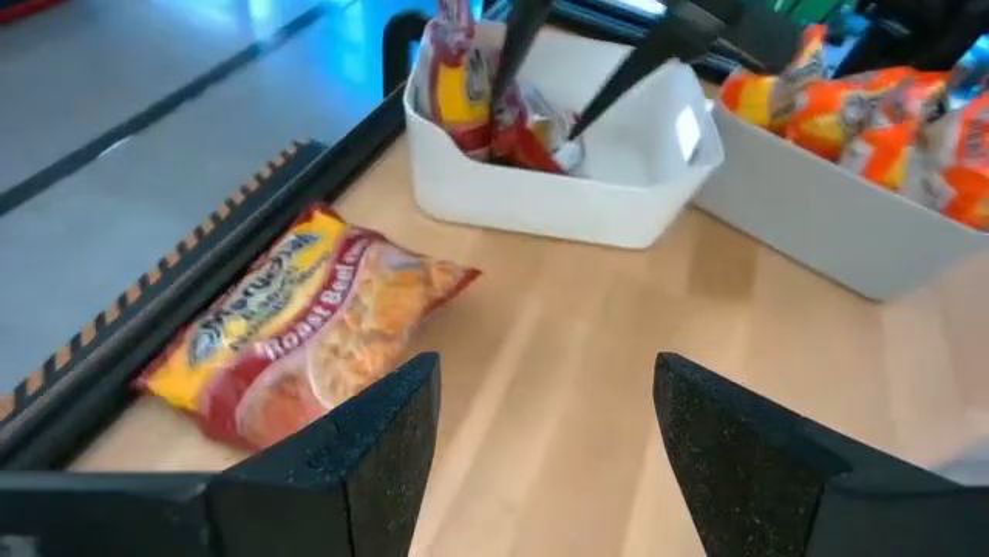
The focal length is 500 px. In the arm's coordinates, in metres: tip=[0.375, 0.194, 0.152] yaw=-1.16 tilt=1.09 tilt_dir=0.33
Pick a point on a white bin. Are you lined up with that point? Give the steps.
White bin: at (876, 242)
Going straight down, the gripper lands at: (469, 555)
Offset right in the image ~ 0.259 m
Offset up in the image ~ 0.184 m
Image right, in the arm's axes = (cos(yaw), sin(yaw)) = (cos(-1.16), sin(-1.16)) = (0.399, -0.917)
Image up, in the arm's axes = (-sin(yaw), cos(yaw)) = (0.917, 0.399)
Move = offset right * image right + offset up * image up = 0.259 * (0.399, -0.917) + 0.184 * (0.917, 0.399) = (0.272, -0.164) m
Goal = tip + move = (0.375, 0.194) + (0.272, -0.164) = (0.647, 0.030) m
Distance to move = sqrt(0.272**2 + (-0.164)**2) = 0.318 m
Lined up (within 0.02 m)? 0.318 >= 0.02, so no
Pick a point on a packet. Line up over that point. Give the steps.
Packet: at (297, 339)
Going straight down, the gripper lands at: (469, 555)
Offset right in the image ~ -0.088 m
Offset up in the image ~ 0.074 m
Image right, in the arm's axes = (cos(yaw), sin(yaw)) = (cos(-1.16), sin(-1.16)) = (0.399, -0.917)
Image up, in the arm's axes = (-sin(yaw), cos(yaw)) = (0.917, 0.399)
Move = offset right * image right + offset up * image up = -0.088 * (0.399, -0.917) + 0.074 * (0.917, 0.399) = (0.033, 0.110) m
Goal = tip + move = (0.375, 0.194) + (0.033, 0.110) = (0.408, 0.304) m
Distance to move = sqrt(0.033**2 + 0.110**2) = 0.115 m
Lined up before moving (within 0.02 m)? 0.115 >= 0.02, so no
